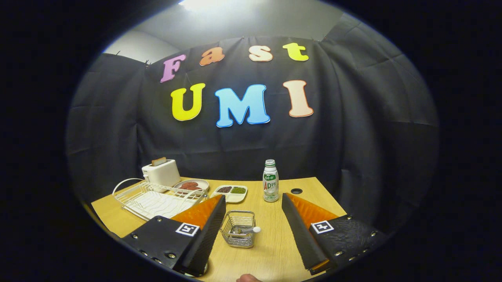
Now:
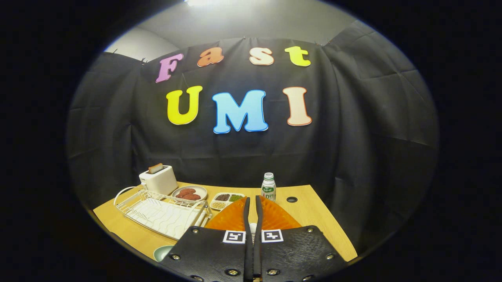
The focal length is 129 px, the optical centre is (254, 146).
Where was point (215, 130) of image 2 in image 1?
[218, 124]
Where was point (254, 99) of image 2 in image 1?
[255, 93]
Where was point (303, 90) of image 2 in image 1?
[303, 83]
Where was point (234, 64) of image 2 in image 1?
[235, 61]
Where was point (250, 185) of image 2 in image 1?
[253, 178]
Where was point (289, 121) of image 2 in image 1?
[291, 113]
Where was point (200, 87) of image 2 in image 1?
[203, 85]
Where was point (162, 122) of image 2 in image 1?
[167, 119]
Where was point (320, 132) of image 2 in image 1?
[322, 122]
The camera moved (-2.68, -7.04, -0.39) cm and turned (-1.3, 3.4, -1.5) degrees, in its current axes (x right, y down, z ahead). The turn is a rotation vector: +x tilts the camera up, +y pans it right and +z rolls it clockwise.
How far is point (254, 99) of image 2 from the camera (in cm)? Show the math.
Match in image 1: (255, 93)
Lens distortion: too large to triangulate
Estimated depth: about 75.8 cm
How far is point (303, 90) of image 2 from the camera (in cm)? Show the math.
Match in image 1: (303, 83)
Lens distortion: too large to triangulate
Estimated depth: about 73.3 cm
